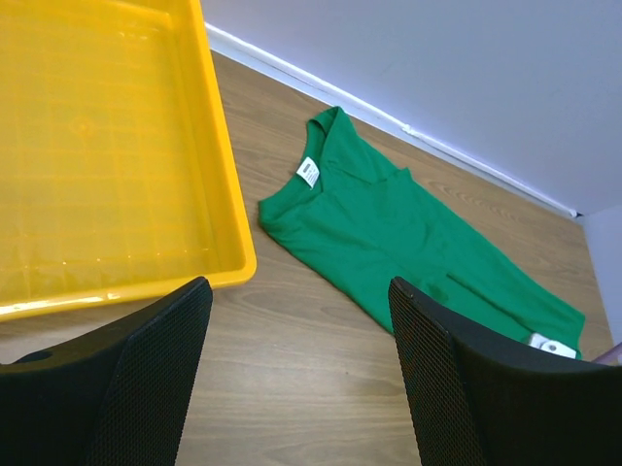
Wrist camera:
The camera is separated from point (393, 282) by one hundred forty-four millimetres.
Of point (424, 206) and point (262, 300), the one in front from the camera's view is point (262, 300).
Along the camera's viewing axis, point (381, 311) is four hundred seventy-six millimetres out.
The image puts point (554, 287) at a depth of seven hundred eighteen millimetres.
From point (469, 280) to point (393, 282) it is four hundred eighty-seven millimetres.
